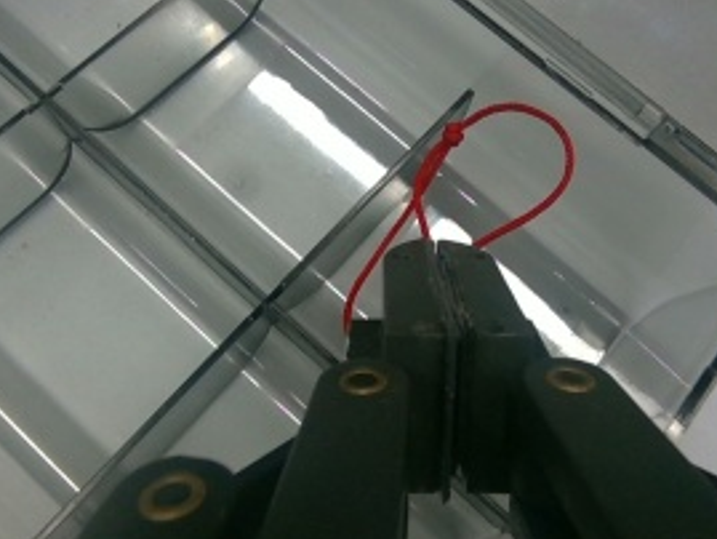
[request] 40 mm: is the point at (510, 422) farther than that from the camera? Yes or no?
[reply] yes
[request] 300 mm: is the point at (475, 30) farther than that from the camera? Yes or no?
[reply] no
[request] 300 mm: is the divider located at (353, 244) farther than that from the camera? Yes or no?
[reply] no
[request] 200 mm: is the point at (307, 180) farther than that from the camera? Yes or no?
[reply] no
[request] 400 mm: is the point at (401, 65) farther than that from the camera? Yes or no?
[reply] no
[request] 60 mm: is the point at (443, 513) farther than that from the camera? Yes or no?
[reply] yes
